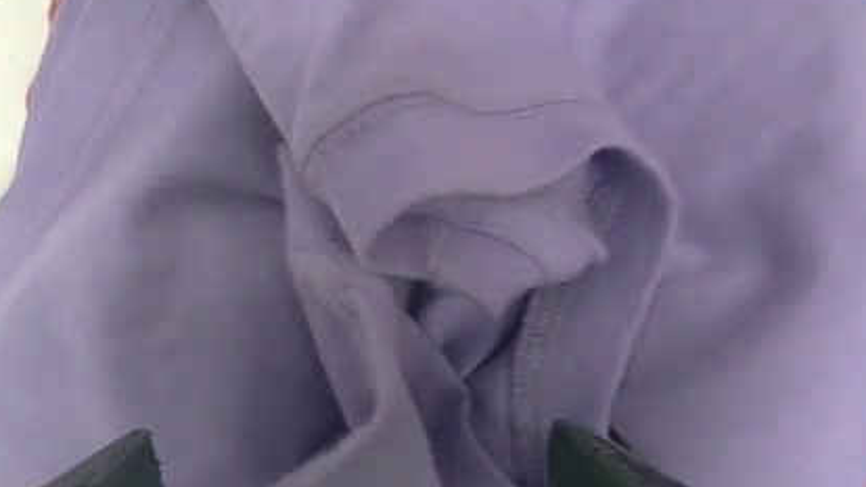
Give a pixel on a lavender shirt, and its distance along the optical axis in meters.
(423, 88), 0.149 m
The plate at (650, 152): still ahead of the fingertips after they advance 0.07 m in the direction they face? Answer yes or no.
This image doesn't seem to have a plate in it.
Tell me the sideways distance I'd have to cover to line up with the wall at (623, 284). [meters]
I'd need a view that shows the wall, and this one doesn't.
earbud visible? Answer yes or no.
no
